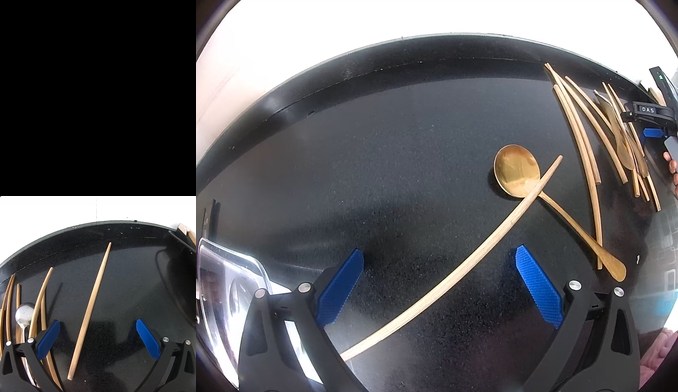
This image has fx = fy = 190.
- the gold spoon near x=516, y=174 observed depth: 14.3cm.
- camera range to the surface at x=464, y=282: 11.5cm.
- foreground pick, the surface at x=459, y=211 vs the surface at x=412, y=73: The surface at x=459, y=211.
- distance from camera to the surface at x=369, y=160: 15.4cm.
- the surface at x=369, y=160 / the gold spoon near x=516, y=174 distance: 12.7cm.
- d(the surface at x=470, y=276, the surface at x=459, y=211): 4.8cm.
